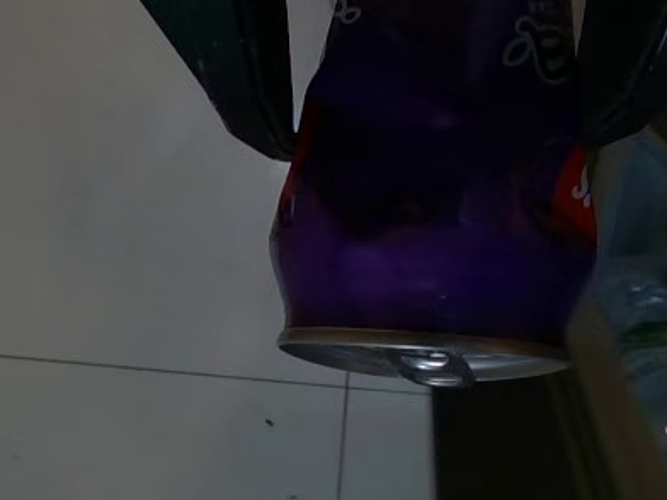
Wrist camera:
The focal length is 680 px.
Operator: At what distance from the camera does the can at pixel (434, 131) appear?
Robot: 8.9 centimeters
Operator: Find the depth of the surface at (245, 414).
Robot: 81.7 centimeters
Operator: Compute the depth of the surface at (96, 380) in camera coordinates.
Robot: 81.4 centimeters
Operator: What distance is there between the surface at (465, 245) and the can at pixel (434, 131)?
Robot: 1.6 centimeters
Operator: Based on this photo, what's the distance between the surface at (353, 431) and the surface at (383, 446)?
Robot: 4.3 centimeters
